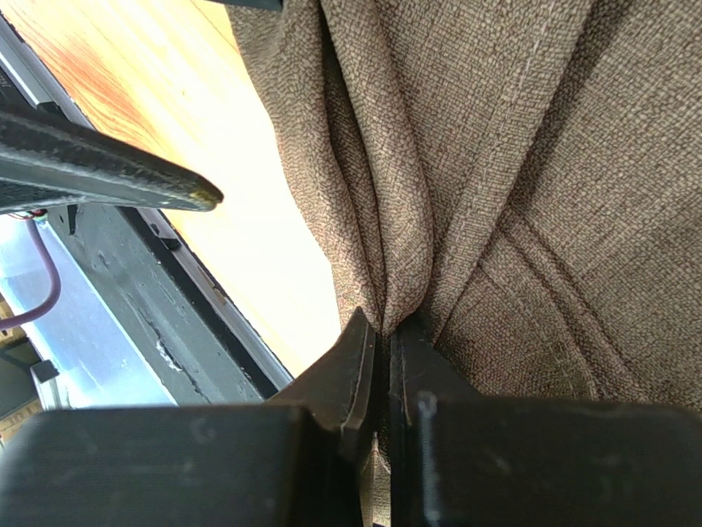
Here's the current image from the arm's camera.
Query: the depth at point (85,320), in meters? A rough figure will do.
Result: Around 0.46 m
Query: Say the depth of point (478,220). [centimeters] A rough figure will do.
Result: Around 11 cm
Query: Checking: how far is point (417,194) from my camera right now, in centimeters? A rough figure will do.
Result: Around 11 cm
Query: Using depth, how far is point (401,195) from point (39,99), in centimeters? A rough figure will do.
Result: Around 31 cm
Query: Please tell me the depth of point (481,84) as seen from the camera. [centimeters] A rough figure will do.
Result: Around 10 cm
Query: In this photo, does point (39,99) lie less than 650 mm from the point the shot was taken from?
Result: Yes
